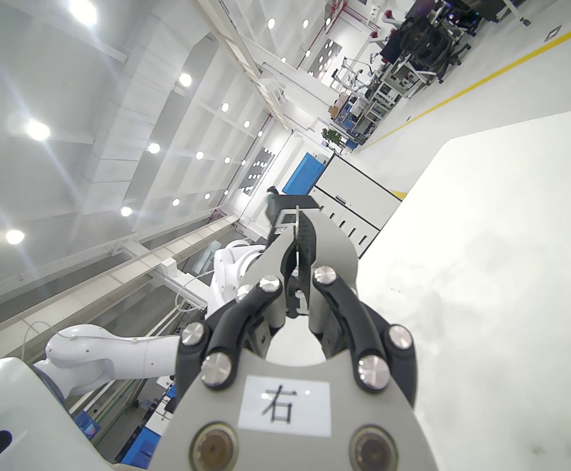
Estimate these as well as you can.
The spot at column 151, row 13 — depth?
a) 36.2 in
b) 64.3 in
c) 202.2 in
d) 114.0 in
d
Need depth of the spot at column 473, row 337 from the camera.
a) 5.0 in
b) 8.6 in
b
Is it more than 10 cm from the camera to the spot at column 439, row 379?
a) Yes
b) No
a
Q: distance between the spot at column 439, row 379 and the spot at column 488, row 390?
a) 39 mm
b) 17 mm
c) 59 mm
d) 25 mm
c
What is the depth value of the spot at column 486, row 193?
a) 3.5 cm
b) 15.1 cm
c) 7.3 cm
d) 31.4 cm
d
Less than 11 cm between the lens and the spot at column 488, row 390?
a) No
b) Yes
a
